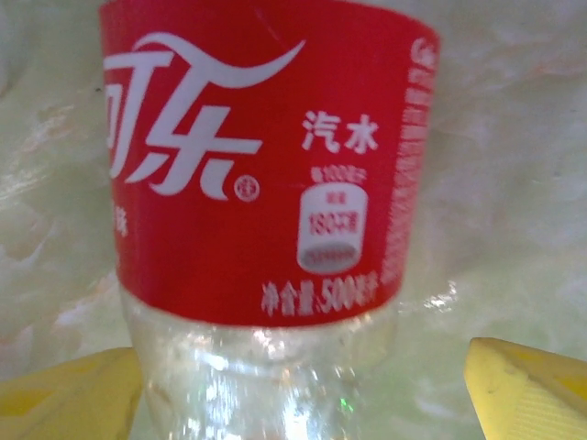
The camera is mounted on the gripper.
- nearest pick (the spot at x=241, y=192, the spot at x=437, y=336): the spot at x=241, y=192
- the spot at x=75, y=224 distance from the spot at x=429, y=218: 11.4 centimetres
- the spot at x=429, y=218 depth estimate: 11.2 centimetres
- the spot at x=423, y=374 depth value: 12.8 centimetres
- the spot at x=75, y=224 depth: 11.6 centimetres
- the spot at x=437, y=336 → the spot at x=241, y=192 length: 10.4 centimetres
